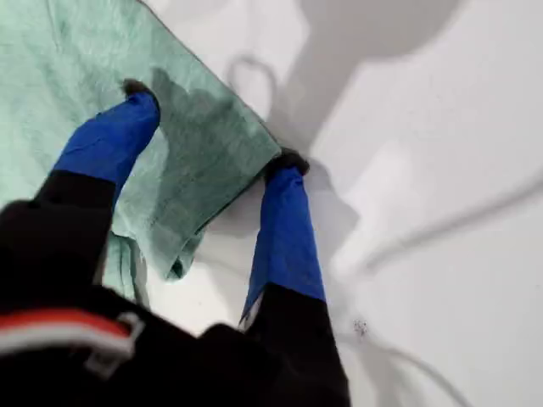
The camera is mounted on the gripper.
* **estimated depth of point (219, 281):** 23.8 cm
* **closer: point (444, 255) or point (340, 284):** point (444, 255)
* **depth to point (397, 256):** 17.9 cm
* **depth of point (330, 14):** 16.2 cm
